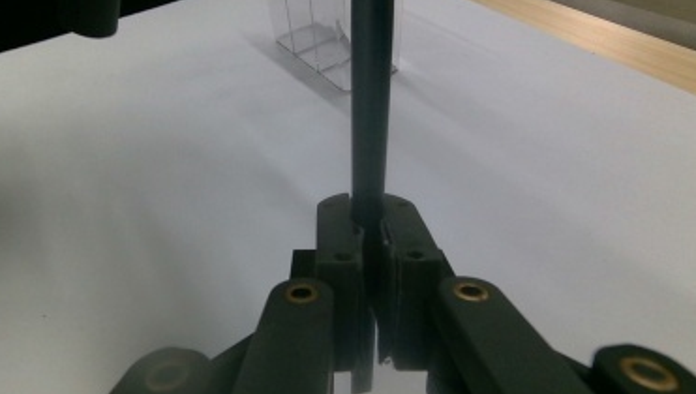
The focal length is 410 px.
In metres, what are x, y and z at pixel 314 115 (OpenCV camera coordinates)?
(-0.027, -0.064, 0.321)

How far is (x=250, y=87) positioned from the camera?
35.2cm

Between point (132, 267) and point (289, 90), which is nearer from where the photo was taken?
point (132, 267)

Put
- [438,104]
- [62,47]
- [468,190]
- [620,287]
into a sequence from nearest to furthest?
[620,287] → [468,190] → [438,104] → [62,47]

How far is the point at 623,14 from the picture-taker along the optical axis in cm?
123.2

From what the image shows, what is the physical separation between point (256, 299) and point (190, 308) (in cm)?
3.6

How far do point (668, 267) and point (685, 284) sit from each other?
0.01 m

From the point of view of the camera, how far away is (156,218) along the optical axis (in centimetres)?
25.8

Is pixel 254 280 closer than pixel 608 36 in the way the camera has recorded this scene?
Yes

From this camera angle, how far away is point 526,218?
244 millimetres

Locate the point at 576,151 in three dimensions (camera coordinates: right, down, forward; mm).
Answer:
(153, -31, 280)

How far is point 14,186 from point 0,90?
6.32 inches

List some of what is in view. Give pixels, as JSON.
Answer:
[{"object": "pen", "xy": [368, 100]}, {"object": "clear plastic box", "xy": [321, 36]}]

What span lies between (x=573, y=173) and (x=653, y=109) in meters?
0.10

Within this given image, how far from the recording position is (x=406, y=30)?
0.40 m

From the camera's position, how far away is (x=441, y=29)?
1.305ft

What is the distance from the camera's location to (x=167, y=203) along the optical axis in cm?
26.7

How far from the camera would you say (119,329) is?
0.682 ft
